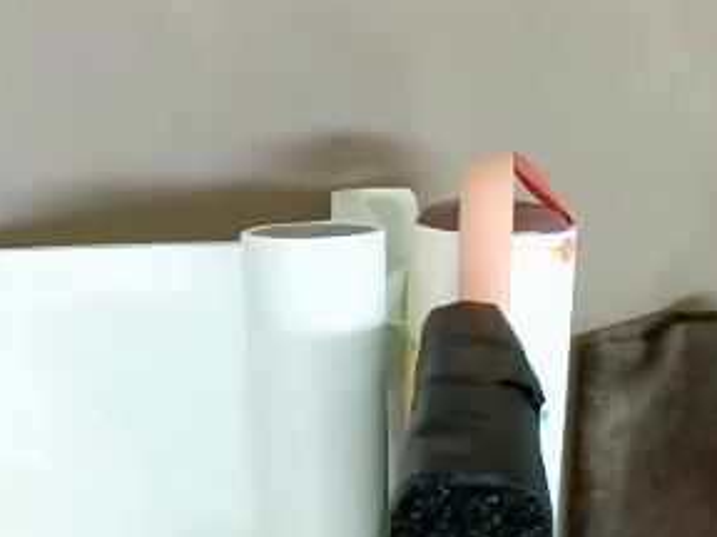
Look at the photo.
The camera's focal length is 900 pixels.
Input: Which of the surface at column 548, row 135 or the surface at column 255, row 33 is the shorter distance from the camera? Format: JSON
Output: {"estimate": "surface at column 255, row 33"}
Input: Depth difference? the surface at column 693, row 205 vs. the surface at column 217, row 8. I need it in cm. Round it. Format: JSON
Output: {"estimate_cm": 16}
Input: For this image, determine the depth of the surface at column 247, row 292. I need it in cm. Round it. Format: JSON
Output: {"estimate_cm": 16}
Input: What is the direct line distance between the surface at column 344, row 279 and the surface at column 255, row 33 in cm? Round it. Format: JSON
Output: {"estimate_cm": 11}
